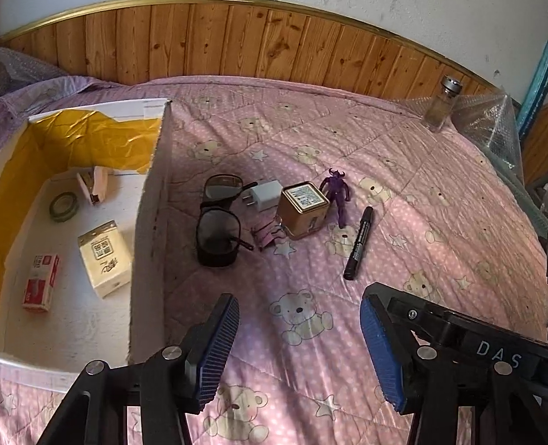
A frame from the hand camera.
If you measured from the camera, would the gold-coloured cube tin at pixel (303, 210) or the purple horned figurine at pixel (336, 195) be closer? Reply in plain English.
From the camera's viewpoint, the closer of the gold-coloured cube tin at pixel (303, 210) and the purple horned figurine at pixel (336, 195) is the gold-coloured cube tin.
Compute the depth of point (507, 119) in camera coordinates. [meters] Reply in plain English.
The distance from the camera to point (507, 119) is 0.695 meters.
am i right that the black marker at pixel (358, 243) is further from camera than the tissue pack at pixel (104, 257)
Yes.
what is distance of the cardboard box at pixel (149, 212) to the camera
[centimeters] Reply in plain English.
The cardboard box at pixel (149, 212) appears at a camera distance of 20.9 centimeters.
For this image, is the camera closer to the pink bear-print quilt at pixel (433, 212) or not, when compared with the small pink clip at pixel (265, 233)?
No.
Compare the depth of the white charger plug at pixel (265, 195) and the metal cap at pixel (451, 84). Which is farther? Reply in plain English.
Between the metal cap at pixel (451, 84) and the white charger plug at pixel (265, 195), the one that lies farther from the camera is the metal cap.
